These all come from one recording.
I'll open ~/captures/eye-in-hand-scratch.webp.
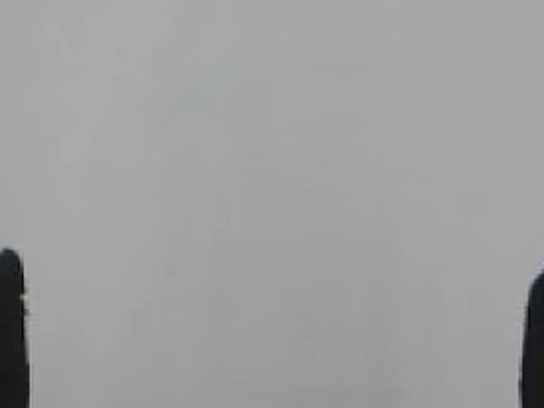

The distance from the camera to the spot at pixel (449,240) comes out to 14.5 in.
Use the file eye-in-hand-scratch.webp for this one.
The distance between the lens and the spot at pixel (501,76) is 16.2 in.
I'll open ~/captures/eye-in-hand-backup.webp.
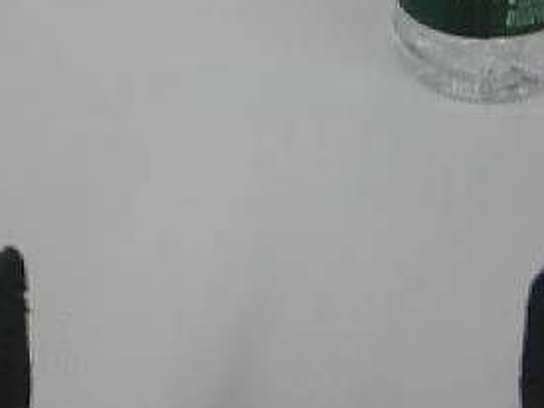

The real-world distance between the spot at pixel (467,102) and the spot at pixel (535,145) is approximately 1.0 in.
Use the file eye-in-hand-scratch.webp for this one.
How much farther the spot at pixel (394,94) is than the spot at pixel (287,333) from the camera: 2.3 in.
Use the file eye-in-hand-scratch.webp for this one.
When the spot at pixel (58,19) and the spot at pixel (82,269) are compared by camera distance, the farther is the spot at pixel (58,19).
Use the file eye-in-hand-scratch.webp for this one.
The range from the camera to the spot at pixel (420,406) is 13.2 in.
